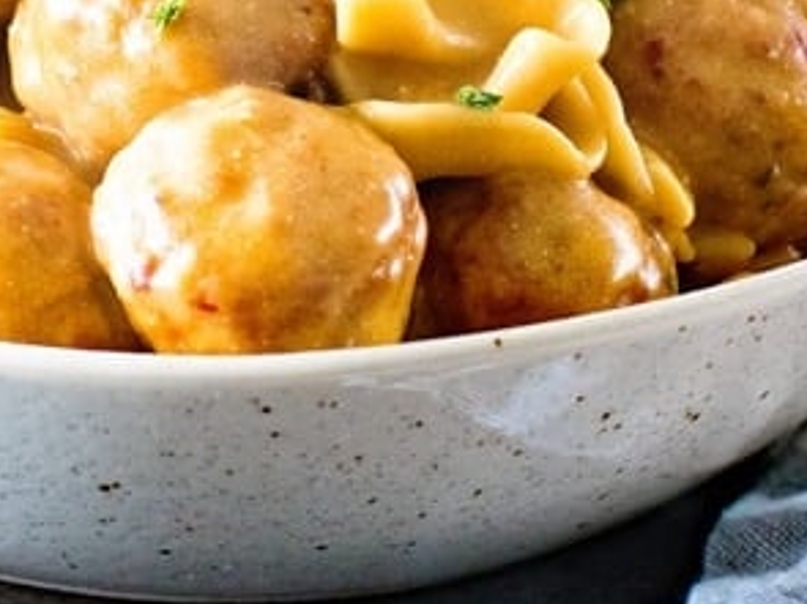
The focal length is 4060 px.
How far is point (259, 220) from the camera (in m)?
0.40
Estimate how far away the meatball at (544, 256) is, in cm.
41.6
